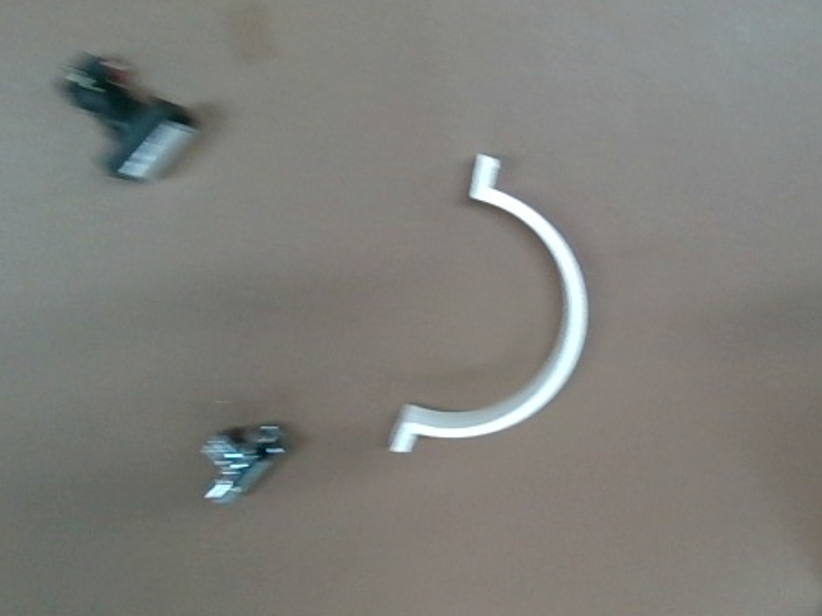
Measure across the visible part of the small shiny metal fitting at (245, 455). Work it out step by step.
True size ≈ 4.1 cm
Opposite edges: (245, 427), (247, 489)
Size in the image = √((247 - 245)² + (489 - 427)²) = 62 px
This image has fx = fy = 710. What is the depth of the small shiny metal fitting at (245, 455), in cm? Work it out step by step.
Distance = focal length · true size / size in the image = 710 · 4.1 / 62 = 47.0 cm
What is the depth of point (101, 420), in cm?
45.7
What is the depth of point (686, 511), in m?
0.52
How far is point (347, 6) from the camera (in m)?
0.40
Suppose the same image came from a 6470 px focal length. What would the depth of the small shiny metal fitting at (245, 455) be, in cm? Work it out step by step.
Distance = focal length · true size / size in the image = 6470 · 4.1 / 62 = 427.9 cm
